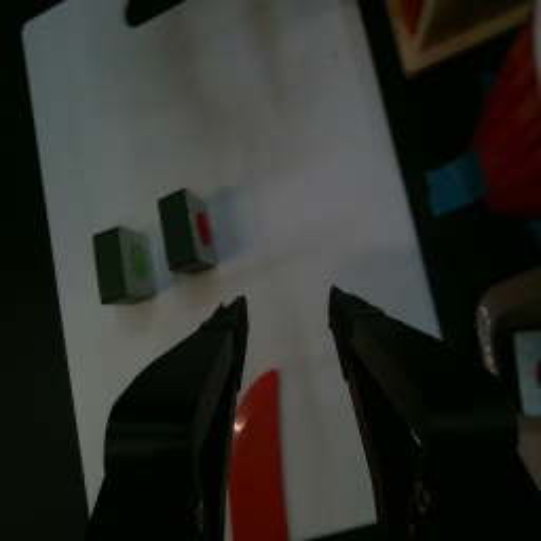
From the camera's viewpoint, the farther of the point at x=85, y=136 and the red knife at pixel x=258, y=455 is the point at x=85, y=136.
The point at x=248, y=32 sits 25.4 centimetres from the camera.
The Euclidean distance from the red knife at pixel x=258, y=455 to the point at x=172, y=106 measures 20.8 centimetres.
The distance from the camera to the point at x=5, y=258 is 28.2 centimetres.
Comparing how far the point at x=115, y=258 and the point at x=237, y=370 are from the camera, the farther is the point at x=115, y=258.
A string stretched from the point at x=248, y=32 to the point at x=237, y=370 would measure 21.0 centimetres.
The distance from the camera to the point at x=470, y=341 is 20.9 centimetres.
